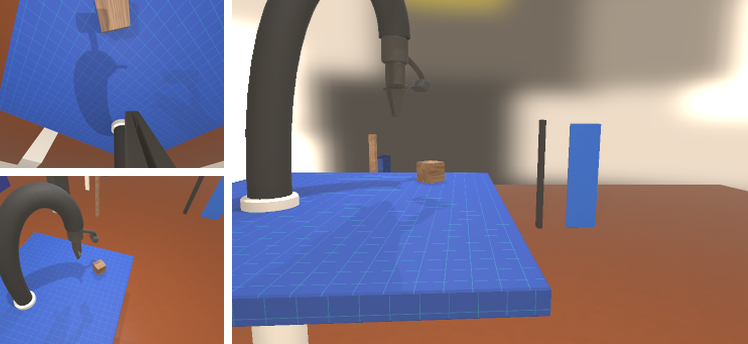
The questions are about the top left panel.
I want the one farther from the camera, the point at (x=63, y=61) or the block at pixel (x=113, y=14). The point at (x=63, y=61)
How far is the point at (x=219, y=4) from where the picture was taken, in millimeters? Roughly 177 mm
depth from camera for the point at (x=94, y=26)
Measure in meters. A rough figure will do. Roughly 0.20 m
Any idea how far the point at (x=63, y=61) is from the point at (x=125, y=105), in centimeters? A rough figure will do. Roughly 24 cm
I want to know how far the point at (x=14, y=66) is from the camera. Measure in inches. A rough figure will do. Roughly 10 in
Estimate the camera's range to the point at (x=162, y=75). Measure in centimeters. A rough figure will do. Roughly 26 cm
